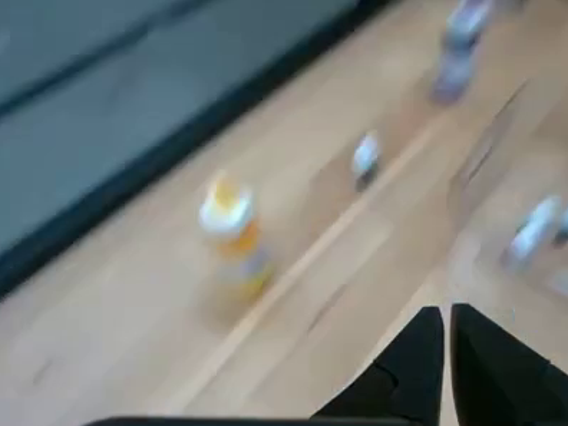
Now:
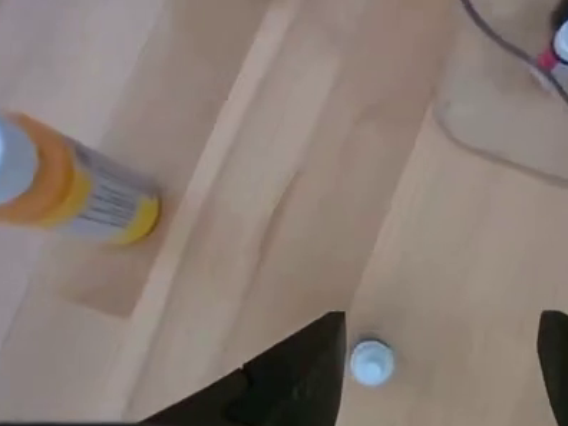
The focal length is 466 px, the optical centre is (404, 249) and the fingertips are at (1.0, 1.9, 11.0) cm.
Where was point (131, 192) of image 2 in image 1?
[266, 258]
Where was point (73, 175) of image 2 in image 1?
[256, 234]
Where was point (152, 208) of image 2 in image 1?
[266, 276]
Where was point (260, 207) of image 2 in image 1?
[321, 297]
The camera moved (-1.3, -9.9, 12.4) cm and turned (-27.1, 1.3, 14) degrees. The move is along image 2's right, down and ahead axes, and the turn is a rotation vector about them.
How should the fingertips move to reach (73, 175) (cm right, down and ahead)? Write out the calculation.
Match in image 1: (256, 234)
Lens distortion: small
With the camera's turn undone = (256, 234) rotated by (27.1, -1.3, -14) degrees = (197, 39)
Shift in y = 39 - 175 = -136 px
Pixels from centre = 39 - 249 = -210 px
Depth = (focal length * move down - pixels from centre * move ahead) / shift = (466 * (-9.9) - (-210) * 12.4) / (-136) = (-4613.4 - (-2604)) / (-136) = -2009.4 / (-136) = 14.8 cm
Right of the camera: about -10.7 cm
Down from the camera: about -2.4 cm
From the fingertips = (right, down, depth) - fingertips = (-10.7, -2.4, 14.8) - (1.0, 1.9, 11.0) = (-11.7, -4.3, 3.8) cm
Would closing now pinch that exact spot? no
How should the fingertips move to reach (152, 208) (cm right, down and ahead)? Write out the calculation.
Match in image 1: (266, 276)
Lens distortion: small
With the camera's turn undone = (266, 276) rotated by (27.1, -1.3, -14) degrees = (227, 84)
Shift in y = 84 - 208 = -124 px
Pixels from centre = 84 - 249 = -165 px
Depth = (focal length * move down - pixels from centre * move ahead) / shift = (466 * (-9.9) - (-165) * 12.4) / (-124) = (-4613.4 - (-2046)) / (-124) = -2567.4 / (-124) = 20.7 cm
Right of the camera = (x - centre x) * depth / focal length = (152 - 404) * 20.7 / 466 = -11.2 cm
Down from the camera = (y - centre y) * depth / focal length = (208 - 249) * 20.7 / 466 = -1.8 cm
From the fingertips = (right, down, depth) - fingertips = (-11.2, -1.8, 20.7) - (1.0, 1.9, 11.0) = (-12.2, -3.7, 9.7) cm
Would closing now pinch that exact spot? no
